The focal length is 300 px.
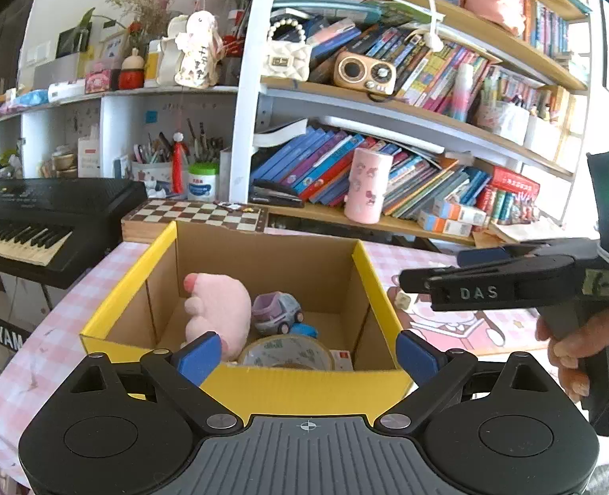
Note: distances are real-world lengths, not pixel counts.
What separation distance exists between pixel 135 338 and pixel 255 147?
53.4cm

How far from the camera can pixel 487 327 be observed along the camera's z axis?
42.2cm

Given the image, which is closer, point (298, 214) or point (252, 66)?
point (252, 66)

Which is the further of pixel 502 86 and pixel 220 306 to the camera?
pixel 502 86

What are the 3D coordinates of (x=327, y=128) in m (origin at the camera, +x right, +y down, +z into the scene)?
(0.054, -0.284, 0.669)

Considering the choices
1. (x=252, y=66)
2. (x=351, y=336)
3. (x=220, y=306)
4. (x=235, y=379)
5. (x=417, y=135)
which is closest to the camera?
(x=235, y=379)

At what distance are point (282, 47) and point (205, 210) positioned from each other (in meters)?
0.38

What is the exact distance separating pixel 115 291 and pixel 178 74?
469mm

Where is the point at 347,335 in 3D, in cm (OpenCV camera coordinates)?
(5.2, 10.7, 34.9)

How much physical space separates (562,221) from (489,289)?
2.819 feet

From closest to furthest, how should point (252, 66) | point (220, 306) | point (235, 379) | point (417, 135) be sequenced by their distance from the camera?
point (235, 379) → point (220, 306) → point (252, 66) → point (417, 135)

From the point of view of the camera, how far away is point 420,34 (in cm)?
53.6

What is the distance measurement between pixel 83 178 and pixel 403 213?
2.828 ft

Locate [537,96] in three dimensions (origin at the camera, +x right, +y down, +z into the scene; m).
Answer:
(0.684, -0.460, 0.587)

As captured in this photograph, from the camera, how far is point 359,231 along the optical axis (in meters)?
0.71

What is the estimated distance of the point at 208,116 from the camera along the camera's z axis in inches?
31.70

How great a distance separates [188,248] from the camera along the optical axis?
1.159ft

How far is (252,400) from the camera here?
0.18 m

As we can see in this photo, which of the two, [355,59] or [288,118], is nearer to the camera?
[355,59]

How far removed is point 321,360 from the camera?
0.27 meters

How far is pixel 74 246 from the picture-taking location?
0.42m

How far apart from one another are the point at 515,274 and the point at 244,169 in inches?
22.49

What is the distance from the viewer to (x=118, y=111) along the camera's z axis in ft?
2.13
